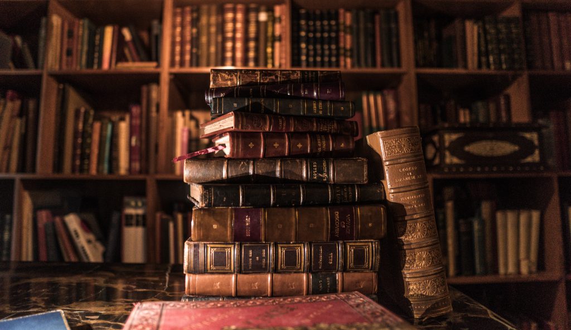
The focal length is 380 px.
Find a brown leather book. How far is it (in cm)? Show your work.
Location: (288, 223)
Endpoints: (192, 225), (386, 221)
Span in pixels = sqrt((386 - 192)^2 + (225 - 221)^2) = 194 px
Actual span ≈ 23.0 cm
Distance from the camera = focal length * actual span / span in pixels = 380 * 23.0 / 194 = 45.1 cm
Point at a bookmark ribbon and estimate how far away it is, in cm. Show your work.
Location: (198, 152)
Endpoints: (172, 160), (225, 145)
Span in pixels = sqrt((225 - 172)^2 + (160 - 145)^2) = 55 px
Actual span ≈ 7.4 cm
Distance from the camera = focal length * actual span / span in pixels = 380 * 7.4 / 55 = 51.1 cm
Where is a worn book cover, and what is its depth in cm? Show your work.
Location: (265, 312)
Endpoints: (130, 315), (409, 324)
Span in pixels = sqrt((409 - 130)^2 + (324 - 315)^2) = 279 px
Actual span ≈ 27.9 cm
Distance from the camera = focal length * actual span / span in pixels = 380 * 27.9 / 279 = 38.0 cm
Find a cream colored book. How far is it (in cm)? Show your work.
Location: (502, 241)
Endpoints: (501, 210), (503, 275)
Span in pixels = sqrt((503 - 501)^2 + (275 - 210)^2) = 65 px
Actual span ≈ 17.0 cm
Distance from the camera = focal length * actual span / span in pixels = 380 * 17.0 / 65 = 99.4 cm
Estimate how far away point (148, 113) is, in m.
1.06
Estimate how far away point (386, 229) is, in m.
0.46
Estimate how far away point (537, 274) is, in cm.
100.3
